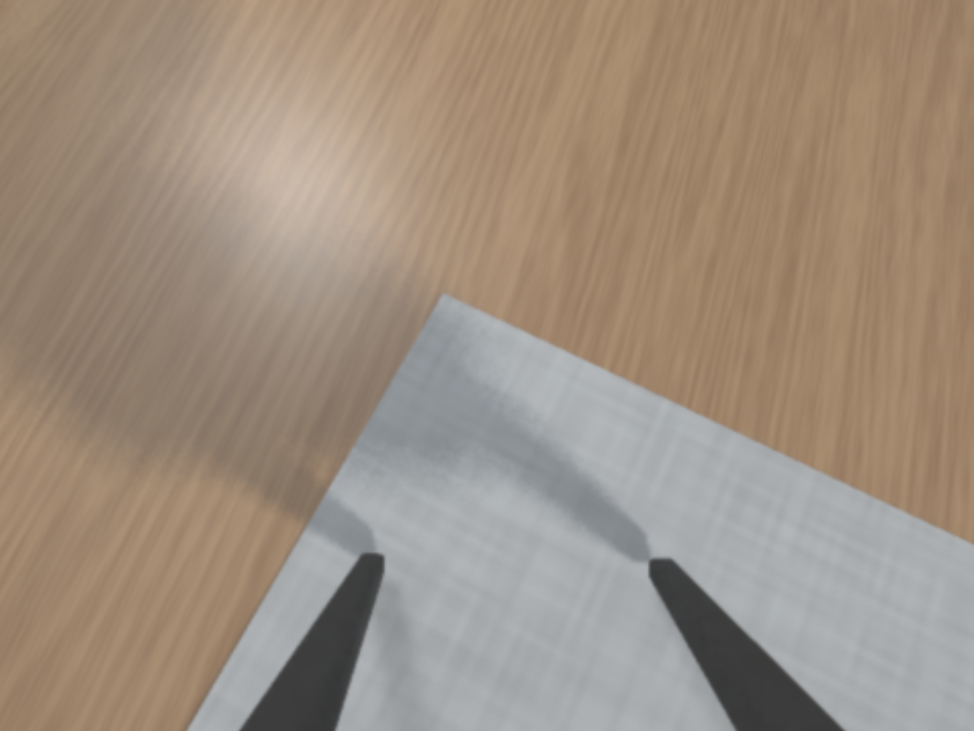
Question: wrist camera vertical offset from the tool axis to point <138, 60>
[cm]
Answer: up: 12.4

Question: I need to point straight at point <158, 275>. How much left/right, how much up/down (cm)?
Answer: left: 8.9, up: 6.1

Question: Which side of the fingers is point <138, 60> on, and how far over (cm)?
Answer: left: 10.6

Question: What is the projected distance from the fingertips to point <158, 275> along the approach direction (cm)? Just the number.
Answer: 3.7

